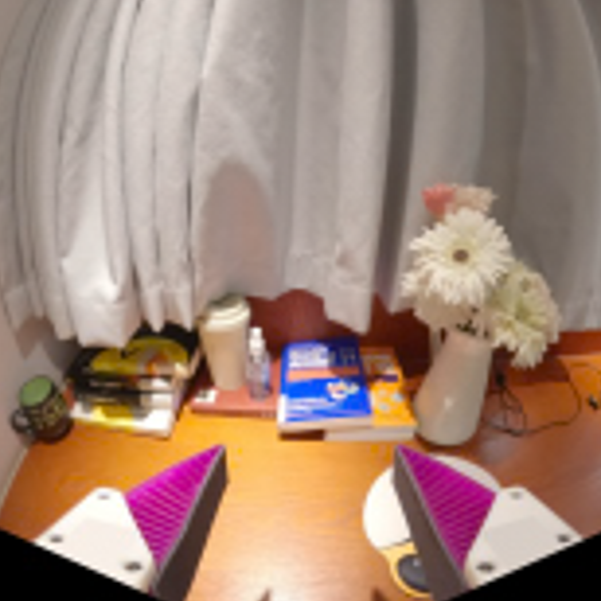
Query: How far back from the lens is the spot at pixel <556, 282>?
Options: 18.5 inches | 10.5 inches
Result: 18.5 inches
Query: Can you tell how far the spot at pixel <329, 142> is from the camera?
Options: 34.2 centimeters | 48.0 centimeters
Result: 48.0 centimeters
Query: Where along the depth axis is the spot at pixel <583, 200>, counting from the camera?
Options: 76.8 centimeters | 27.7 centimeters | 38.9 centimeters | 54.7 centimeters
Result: 38.9 centimeters
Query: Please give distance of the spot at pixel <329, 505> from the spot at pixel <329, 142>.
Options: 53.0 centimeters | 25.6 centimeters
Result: 53.0 centimeters
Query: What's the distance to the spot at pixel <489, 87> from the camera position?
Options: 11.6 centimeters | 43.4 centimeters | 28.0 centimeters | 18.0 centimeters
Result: 43.4 centimeters
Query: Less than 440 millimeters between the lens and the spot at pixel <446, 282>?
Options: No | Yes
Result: Yes
